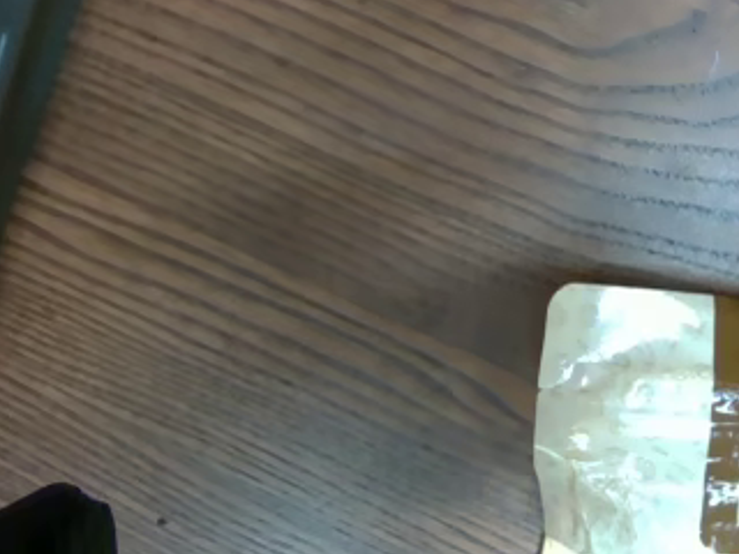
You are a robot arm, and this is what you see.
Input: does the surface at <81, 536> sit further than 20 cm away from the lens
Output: Nope
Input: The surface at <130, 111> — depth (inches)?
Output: The camera is 9.7 in from the surface at <130, 111>.
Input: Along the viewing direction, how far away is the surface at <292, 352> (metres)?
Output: Approximately 0.247 m.
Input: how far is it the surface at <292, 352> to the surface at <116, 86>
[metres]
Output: Just about 0.101 m.
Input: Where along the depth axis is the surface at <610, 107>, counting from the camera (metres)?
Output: That's 0.217 m.
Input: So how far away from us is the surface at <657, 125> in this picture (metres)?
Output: About 0.215 m.
